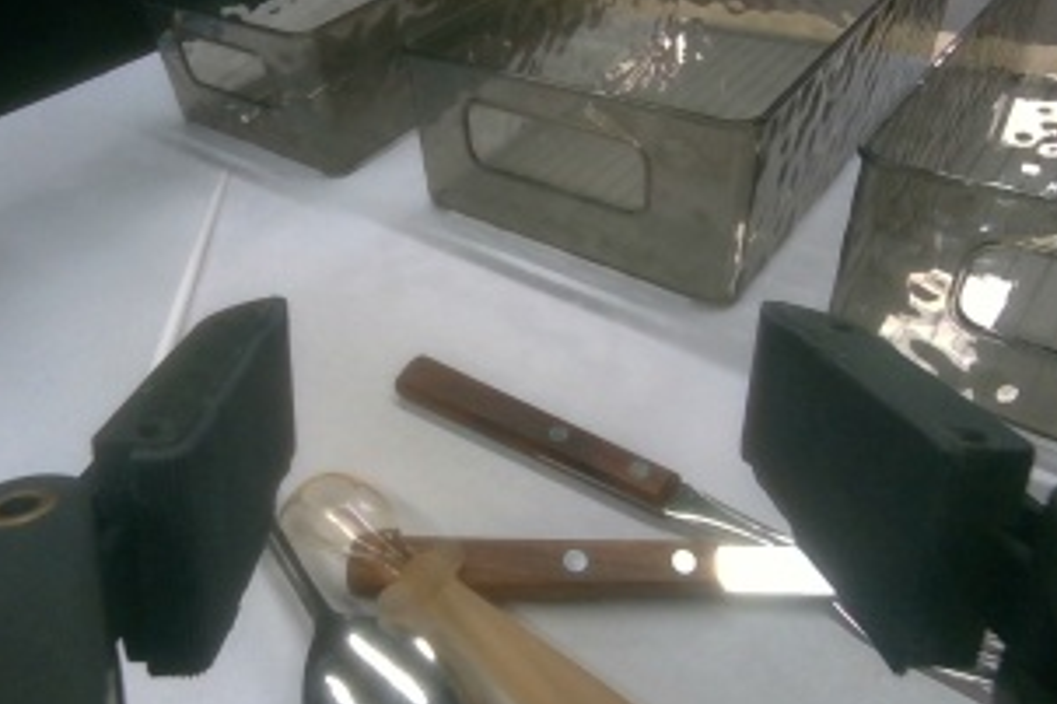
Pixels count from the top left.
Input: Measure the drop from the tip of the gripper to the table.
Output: 11.6 cm.
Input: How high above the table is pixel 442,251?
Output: 0.0 cm.
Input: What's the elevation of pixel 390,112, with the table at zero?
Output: 1.9 cm.
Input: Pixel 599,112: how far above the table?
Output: 7.0 cm.
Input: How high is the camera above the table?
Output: 19.3 cm.
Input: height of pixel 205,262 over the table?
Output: 0.0 cm.
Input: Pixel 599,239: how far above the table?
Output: 1.5 cm.
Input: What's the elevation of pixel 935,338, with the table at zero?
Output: 2.5 cm.
